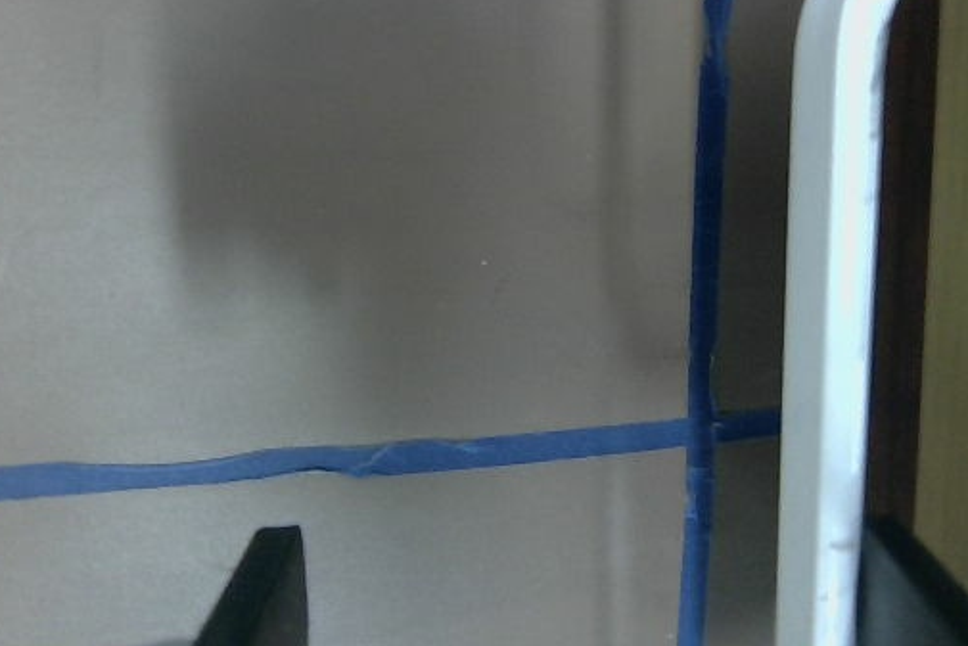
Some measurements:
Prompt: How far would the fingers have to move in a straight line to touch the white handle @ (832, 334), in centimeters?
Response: 6.0cm

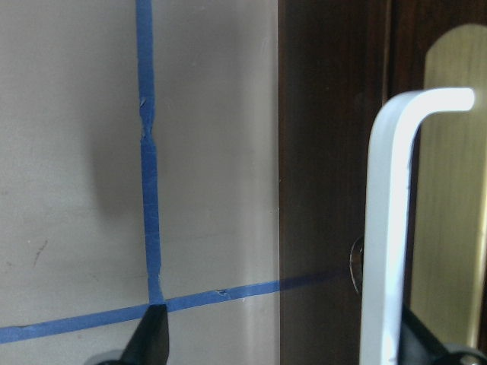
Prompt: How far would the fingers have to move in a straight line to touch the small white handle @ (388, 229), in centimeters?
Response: 6.4cm

